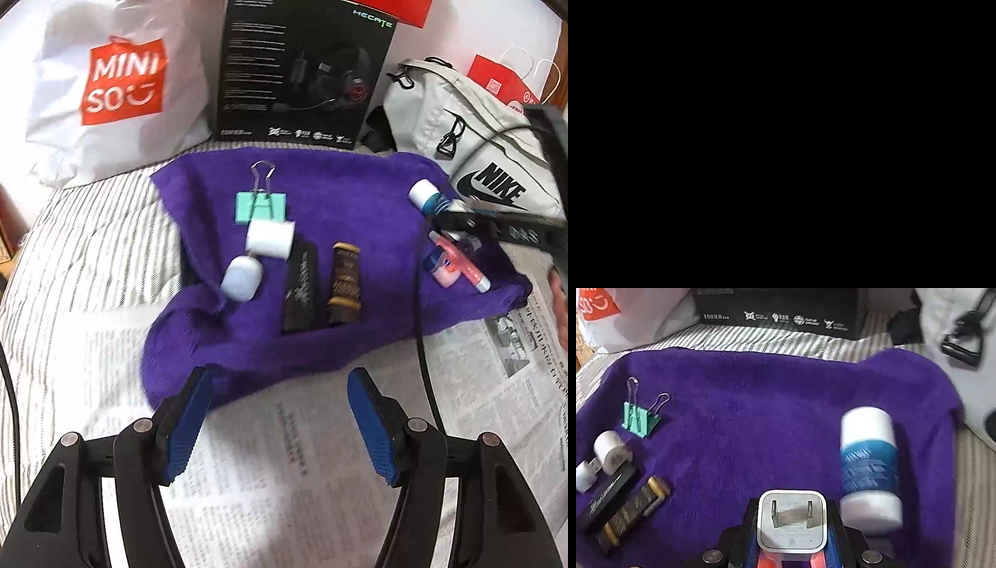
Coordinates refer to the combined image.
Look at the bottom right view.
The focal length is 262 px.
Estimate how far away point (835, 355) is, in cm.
26.1
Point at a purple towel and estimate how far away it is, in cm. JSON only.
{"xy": [753, 423], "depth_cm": 21.4}
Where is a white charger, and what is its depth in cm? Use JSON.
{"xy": [791, 520], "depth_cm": 10.0}
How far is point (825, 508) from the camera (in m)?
0.10
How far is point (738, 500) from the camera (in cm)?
17.7
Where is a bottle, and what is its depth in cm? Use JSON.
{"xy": [868, 467], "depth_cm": 14.3}
